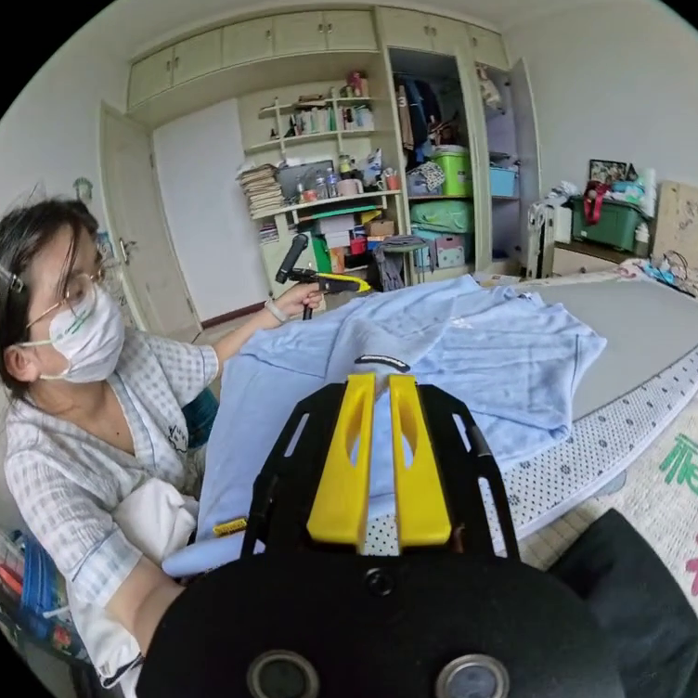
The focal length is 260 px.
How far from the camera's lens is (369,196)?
2.661m

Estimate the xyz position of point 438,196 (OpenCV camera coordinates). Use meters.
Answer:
(0.989, -1.812, 2.698)

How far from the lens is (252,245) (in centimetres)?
340.3

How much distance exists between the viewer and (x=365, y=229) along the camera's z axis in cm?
316.6

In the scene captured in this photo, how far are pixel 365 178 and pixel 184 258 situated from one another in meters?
2.626

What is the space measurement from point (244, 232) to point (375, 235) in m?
1.776

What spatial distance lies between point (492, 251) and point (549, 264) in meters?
1.306

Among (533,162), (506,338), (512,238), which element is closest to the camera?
(506,338)

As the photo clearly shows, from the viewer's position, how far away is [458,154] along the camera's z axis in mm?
2476

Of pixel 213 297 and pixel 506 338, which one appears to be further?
pixel 213 297

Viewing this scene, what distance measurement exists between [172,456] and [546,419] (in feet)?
2.688

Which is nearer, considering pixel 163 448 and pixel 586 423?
pixel 586 423

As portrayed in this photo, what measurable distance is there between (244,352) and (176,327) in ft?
9.720

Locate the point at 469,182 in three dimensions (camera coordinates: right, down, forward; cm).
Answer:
(138.6, -207.8, 265.7)

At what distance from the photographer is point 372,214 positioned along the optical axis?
309.7cm

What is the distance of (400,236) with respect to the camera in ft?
7.898

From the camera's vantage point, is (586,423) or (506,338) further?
(506,338)

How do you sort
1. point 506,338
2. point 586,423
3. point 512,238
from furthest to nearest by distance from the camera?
point 512,238 > point 506,338 > point 586,423

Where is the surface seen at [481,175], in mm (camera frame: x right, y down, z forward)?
(1452, -2065, 2459)

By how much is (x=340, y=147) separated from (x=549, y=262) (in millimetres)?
2825

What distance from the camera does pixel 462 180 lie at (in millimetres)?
2659

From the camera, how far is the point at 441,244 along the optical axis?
9.989 feet

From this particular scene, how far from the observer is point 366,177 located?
289.8 centimetres
